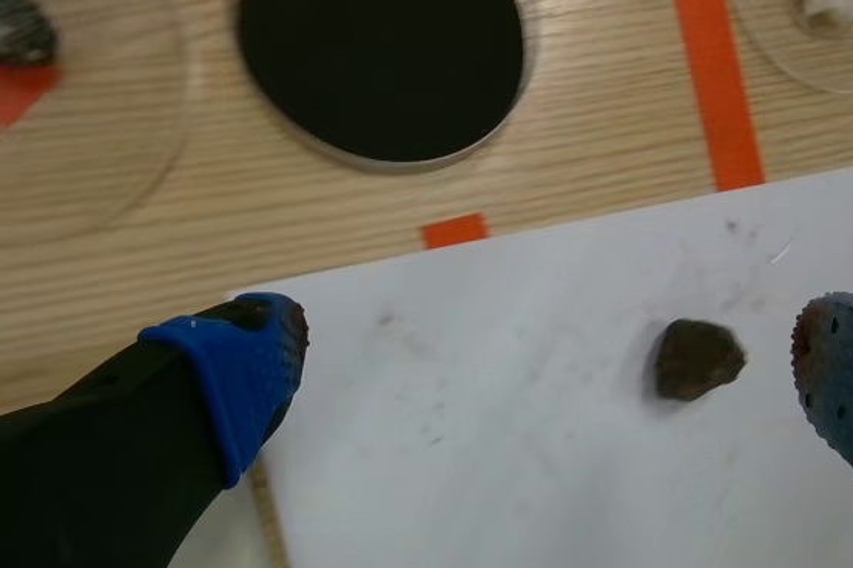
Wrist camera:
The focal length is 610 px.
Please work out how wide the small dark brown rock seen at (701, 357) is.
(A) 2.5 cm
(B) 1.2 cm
(A)
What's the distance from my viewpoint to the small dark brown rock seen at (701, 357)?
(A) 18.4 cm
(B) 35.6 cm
(A)
